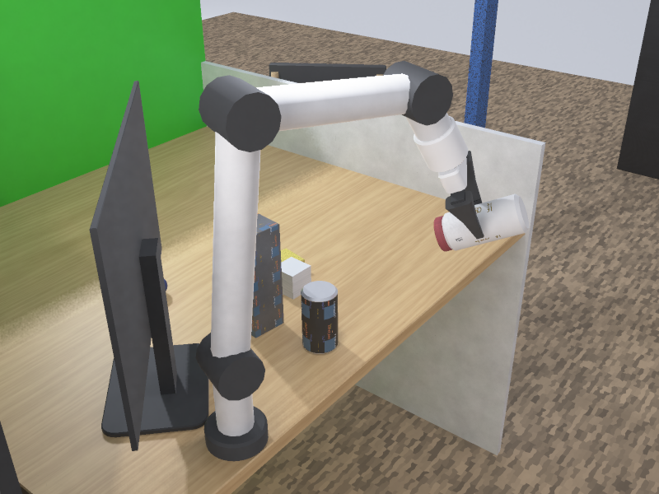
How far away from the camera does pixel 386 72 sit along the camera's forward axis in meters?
1.09

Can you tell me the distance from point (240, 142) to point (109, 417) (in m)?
0.56

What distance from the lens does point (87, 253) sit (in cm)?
167.5

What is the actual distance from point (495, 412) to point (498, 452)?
154 mm

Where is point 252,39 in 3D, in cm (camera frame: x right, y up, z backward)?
(-65.2, 175.4, -627.9)

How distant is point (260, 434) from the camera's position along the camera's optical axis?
44.56 inches

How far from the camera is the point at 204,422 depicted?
1.19 meters

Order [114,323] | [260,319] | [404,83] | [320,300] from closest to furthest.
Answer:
[114,323] → [404,83] → [320,300] → [260,319]

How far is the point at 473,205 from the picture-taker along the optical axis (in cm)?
115.7

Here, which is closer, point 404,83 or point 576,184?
point 404,83

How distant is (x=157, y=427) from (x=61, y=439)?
0.498 ft

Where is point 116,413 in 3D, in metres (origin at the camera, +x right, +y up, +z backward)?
(-0.347, -0.272, -1.208)

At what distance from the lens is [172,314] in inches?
57.81

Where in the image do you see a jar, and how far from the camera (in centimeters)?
(490, 221), 121.8 centimeters

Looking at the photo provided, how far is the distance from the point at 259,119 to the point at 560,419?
1.74 m

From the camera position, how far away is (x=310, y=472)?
2106 millimetres

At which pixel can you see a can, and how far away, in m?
(320, 317), 1.309 m

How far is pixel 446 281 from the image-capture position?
156.6 centimetres

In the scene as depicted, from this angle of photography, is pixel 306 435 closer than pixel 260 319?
No
